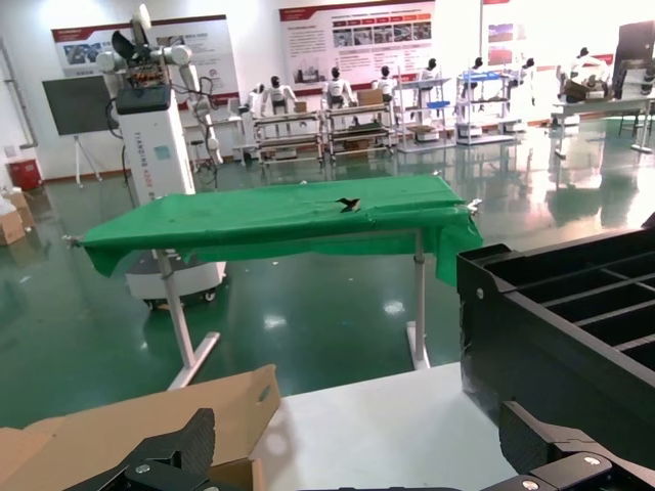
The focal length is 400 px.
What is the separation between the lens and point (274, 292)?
2465mm

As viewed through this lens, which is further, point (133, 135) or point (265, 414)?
point (133, 135)

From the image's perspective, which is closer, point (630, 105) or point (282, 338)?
point (282, 338)

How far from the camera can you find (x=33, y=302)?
2.672 metres

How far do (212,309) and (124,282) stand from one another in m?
0.904

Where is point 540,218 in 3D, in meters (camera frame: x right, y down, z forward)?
(1.779, -0.208, 3.299)

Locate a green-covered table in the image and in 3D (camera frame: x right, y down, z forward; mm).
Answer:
(276, 220), at (-148, -70, 1217)

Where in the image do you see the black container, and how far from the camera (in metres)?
[532,348], 0.319 metres

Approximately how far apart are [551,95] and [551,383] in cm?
749.6

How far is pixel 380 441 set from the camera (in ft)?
1.324

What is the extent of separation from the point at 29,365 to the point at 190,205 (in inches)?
51.81

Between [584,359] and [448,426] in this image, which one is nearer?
[584,359]

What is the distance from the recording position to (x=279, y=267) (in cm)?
280.2

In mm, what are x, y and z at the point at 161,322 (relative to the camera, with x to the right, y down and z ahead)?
(-929, 447, 2258)

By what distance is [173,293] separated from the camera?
1.591 m

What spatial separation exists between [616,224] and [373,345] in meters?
2.411

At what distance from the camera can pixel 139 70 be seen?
237.2 cm

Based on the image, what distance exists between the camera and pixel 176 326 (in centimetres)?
164.5

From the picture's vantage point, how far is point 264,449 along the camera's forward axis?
1.340 feet
